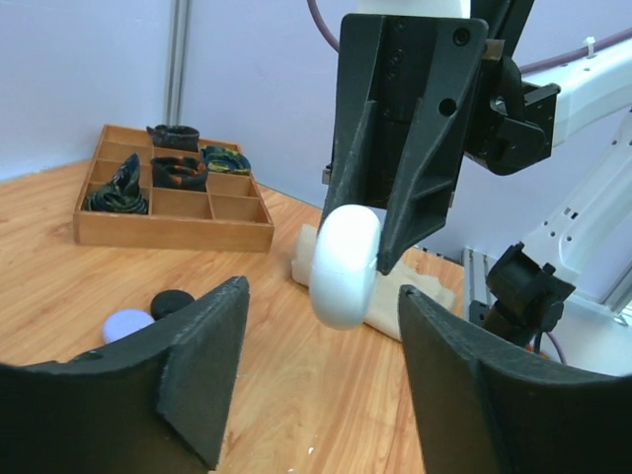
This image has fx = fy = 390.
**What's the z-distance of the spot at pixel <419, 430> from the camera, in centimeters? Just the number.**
11.4

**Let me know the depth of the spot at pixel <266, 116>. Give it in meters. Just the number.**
0.838

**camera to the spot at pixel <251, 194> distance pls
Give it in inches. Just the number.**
27.0

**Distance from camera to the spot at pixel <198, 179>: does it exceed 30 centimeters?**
yes

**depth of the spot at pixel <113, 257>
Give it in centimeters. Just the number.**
49.4

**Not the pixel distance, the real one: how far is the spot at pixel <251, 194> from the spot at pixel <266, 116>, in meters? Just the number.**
0.242

